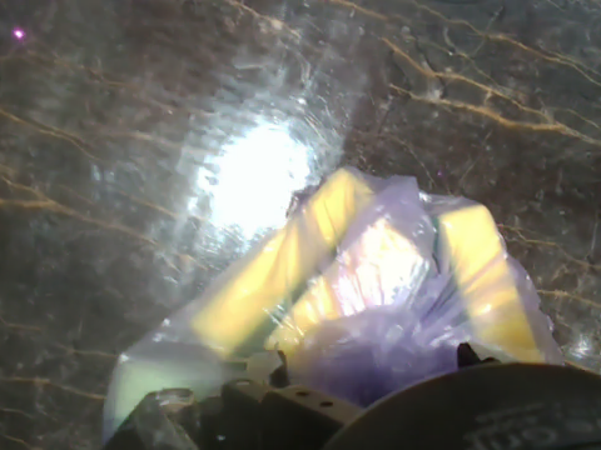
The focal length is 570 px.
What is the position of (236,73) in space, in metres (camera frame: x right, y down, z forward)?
(-0.038, -0.089, 0.331)

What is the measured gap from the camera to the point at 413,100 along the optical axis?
1.109ft

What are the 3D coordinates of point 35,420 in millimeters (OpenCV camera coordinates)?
(-144, 106, 302)

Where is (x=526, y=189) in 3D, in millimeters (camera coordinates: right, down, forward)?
(131, -21, 339)

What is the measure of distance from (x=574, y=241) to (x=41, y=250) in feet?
0.997

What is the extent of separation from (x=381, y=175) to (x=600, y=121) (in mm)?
135

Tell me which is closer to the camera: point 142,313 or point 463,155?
point 142,313

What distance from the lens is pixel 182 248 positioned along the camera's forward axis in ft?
1.046

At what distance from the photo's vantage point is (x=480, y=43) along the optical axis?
1.133 feet

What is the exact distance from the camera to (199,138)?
0.326m

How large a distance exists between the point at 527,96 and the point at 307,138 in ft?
0.437

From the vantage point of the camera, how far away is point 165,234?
31.9 centimetres

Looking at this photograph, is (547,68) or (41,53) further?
(547,68)

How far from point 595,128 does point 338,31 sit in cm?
16.2

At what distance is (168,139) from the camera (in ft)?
1.064

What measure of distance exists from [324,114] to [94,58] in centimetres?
13.8

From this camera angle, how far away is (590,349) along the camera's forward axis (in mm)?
333

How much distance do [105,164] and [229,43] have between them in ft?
0.332

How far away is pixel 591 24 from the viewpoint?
1.157 feet

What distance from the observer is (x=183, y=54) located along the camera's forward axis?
1.083 feet

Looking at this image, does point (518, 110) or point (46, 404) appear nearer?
point (46, 404)
